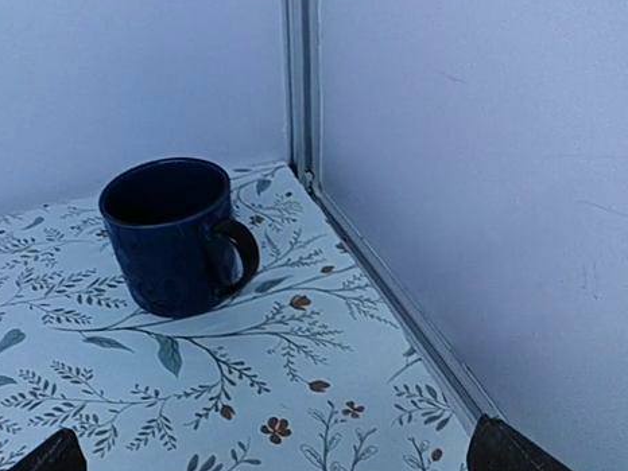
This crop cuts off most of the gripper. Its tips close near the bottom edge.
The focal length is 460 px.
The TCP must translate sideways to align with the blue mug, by 2.4 inches to the left.
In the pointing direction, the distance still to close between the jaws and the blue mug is 7.1 inches.
